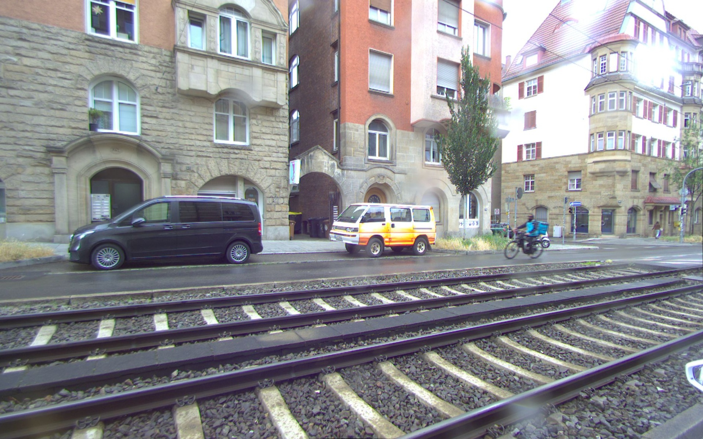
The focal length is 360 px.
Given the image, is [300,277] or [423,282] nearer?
[300,277]

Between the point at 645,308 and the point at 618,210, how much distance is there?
104 feet

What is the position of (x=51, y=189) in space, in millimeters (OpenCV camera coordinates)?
(-10100, -1054, 12029)

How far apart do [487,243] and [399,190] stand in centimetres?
536

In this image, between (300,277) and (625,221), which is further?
(625,221)

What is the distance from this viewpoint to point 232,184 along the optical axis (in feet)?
51.0

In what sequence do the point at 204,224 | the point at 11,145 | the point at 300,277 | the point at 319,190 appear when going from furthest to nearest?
the point at 319,190
the point at 11,145
the point at 204,224
the point at 300,277

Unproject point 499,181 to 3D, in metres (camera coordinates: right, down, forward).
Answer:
(16.71, -4.51, 41.38)

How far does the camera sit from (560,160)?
116ft

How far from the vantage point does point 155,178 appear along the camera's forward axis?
44.7ft

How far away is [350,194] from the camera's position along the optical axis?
59.3 ft

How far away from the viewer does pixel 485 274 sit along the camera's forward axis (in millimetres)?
9502

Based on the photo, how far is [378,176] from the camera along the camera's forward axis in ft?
61.9

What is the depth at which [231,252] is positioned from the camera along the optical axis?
10526 millimetres

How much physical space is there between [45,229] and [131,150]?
3694mm

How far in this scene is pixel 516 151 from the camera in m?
39.5

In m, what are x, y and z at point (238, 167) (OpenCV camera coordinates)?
(-4.87, -2.21, 15.14)

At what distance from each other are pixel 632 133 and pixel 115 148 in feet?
134

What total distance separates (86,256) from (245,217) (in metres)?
3.97

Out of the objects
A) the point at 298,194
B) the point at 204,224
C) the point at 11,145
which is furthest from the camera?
the point at 298,194

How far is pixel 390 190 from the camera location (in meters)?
19.6

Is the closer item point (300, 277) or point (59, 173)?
point (300, 277)

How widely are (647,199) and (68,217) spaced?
143 feet
